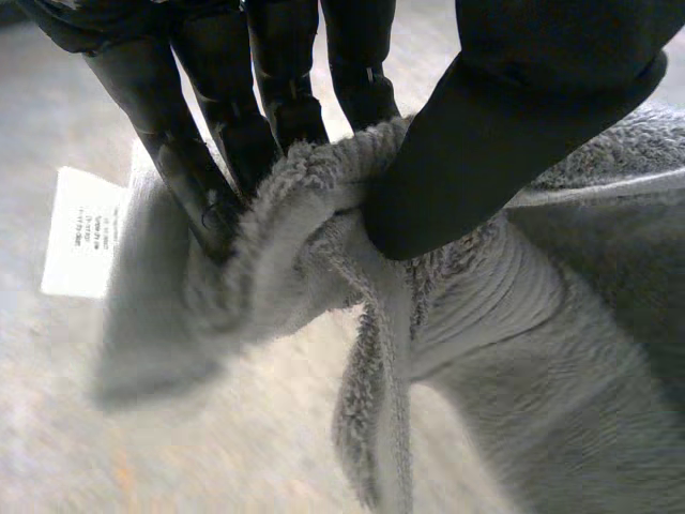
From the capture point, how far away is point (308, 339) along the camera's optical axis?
25.01 inches

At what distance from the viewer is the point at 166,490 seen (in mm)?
528

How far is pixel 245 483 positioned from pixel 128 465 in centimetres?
15.7

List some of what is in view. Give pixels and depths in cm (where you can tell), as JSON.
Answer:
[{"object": "towel", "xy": [320, 236]}, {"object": "white care label", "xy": [82, 231], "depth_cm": 75.8}]

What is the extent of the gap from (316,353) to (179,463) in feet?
0.75

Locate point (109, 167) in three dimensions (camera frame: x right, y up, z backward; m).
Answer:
(-0.467, 0.186, -0.834)

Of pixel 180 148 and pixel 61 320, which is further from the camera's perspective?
pixel 61 320

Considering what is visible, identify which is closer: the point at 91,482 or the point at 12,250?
the point at 91,482

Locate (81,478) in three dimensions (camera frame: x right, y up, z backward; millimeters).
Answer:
(-338, -281, -538)

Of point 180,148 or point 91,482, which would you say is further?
point 91,482

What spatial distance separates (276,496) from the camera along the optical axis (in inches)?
20.64

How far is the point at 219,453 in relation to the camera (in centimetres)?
55.2

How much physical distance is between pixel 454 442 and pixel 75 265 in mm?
675

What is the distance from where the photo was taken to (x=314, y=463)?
1.788 feet

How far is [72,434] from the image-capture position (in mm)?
568

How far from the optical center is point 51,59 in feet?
3.37

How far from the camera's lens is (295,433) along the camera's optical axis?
0.56 m

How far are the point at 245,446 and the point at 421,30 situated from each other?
38.30 inches
